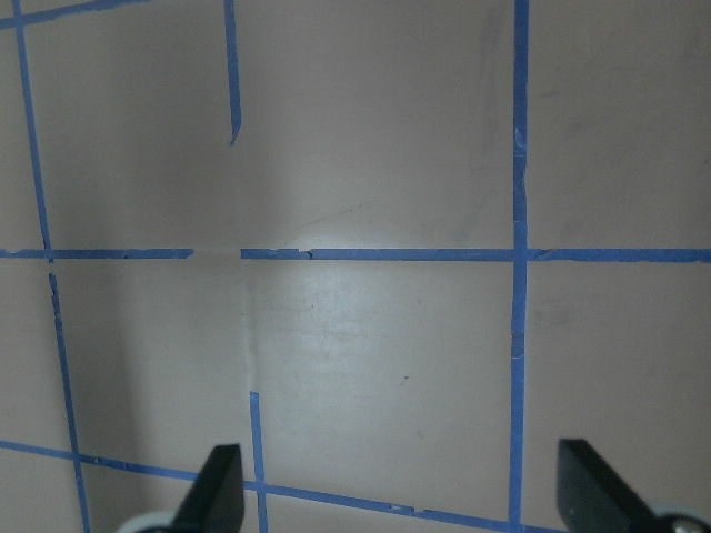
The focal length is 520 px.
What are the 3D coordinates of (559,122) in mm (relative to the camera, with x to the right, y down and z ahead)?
(149, -107, 383)

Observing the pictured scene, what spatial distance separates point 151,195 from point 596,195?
1.303 ft

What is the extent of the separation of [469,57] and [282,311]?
26.9cm

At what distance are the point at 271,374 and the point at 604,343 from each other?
294 millimetres

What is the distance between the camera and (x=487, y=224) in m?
0.41

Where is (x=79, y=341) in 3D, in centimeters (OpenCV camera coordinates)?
(-30.5, 8.2, 56.5)

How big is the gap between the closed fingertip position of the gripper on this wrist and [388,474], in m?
0.34

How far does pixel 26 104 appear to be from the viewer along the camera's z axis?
1.753 ft

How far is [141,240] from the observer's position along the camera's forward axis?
517mm

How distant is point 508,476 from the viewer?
0.44 m

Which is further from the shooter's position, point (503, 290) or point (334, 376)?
point (334, 376)

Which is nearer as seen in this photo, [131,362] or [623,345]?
[623,345]

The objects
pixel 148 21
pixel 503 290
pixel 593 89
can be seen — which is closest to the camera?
pixel 593 89

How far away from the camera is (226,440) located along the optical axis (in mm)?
526

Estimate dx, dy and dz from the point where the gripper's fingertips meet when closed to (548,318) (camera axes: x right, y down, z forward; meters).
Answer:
(0.139, -0.017, 0.249)

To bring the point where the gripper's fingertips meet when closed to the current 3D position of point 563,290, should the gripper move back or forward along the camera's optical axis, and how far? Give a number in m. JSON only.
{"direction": "forward", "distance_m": 0.241}

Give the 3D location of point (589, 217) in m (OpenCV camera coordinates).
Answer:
(0.173, -0.037, 0.387)

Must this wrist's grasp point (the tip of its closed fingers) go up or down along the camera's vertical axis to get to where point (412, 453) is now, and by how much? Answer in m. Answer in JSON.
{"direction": "down", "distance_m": 0.111}

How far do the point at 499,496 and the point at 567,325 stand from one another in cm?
16.4

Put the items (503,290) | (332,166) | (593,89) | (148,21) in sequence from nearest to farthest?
1. (593,89)
2. (503,290)
3. (332,166)
4. (148,21)

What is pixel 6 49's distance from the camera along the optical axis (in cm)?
53.0

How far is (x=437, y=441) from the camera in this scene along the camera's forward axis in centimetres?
45.5

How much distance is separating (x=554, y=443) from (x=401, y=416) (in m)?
0.13

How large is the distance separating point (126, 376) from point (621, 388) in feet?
1.57

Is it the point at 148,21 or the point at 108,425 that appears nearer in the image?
the point at 148,21

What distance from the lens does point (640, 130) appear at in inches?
14.45

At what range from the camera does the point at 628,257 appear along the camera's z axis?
0.38 metres
